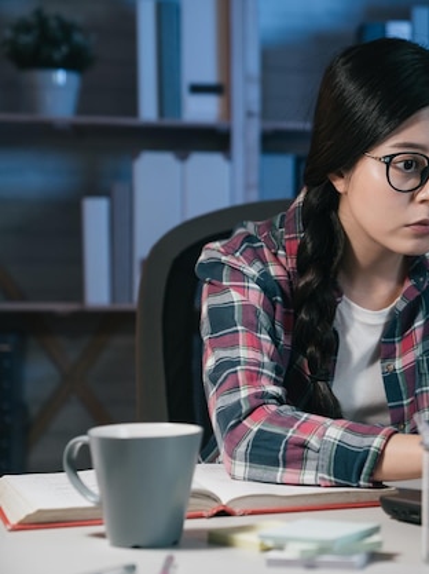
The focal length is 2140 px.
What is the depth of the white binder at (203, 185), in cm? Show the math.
Opposite edges: (204, 152), (204, 213)
Real size ≈ 13.9 cm
Size in pixels = 213 - 152 = 61 px
Depth = focal length * real size / size in pixels = 2140 * 13.9 / 61 = 487.6 cm
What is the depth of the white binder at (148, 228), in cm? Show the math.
Opposite edges: (137, 155), (136, 299)
Real size ≈ 32.7 cm
Size in pixels = sqrt((137 - 136)^2 + (299 - 155)^2) = 144 px
Depth = focal length * real size / size in pixels = 2140 * 32.7 / 144 = 486.0 cm
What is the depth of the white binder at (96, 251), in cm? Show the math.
Opposite edges: (95, 196), (97, 305)
Real size ≈ 24.8 cm
Size in pixels = sqrt((97 - 95)^2 + (305 - 196)^2) = 109 px
Depth = focal length * real size / size in pixels = 2140 * 24.8 / 109 = 486.9 cm
